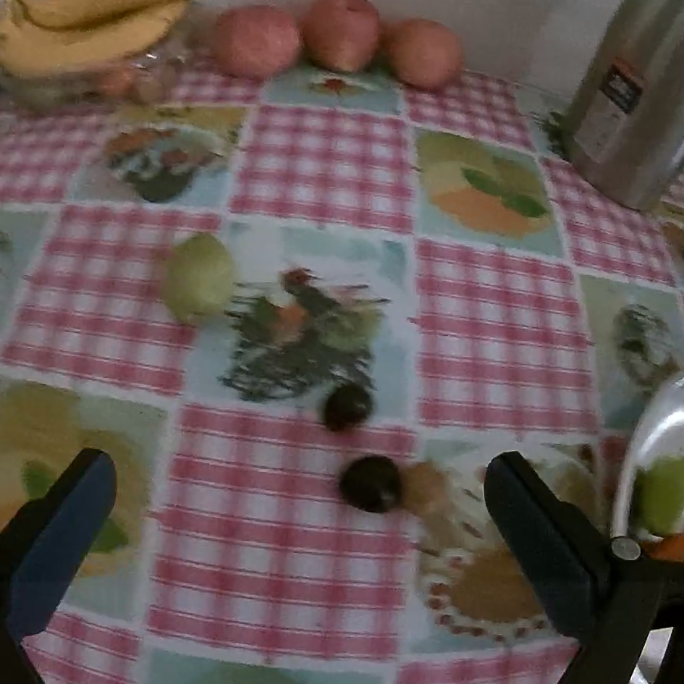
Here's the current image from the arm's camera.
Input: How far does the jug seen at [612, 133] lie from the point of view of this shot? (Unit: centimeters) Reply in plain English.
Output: Around 27.9cm.
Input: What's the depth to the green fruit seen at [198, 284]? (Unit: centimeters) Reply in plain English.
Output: 22.2cm or so.
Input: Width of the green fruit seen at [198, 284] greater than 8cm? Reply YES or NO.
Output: NO
